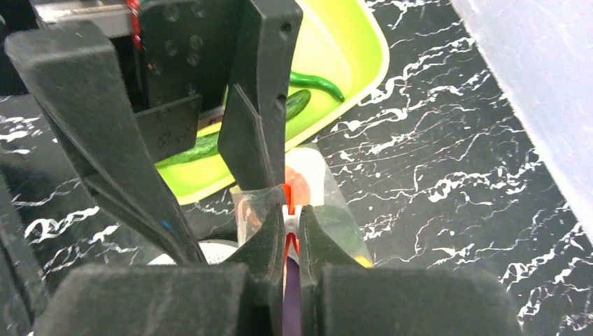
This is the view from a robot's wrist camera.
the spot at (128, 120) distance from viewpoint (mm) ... 99
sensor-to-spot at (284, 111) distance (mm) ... 145
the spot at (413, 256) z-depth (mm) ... 423
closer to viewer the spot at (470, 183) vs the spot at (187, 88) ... spot at (187, 88)
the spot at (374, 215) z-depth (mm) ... 426
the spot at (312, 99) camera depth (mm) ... 438
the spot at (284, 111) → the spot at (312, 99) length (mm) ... 304
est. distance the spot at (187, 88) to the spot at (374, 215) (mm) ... 346
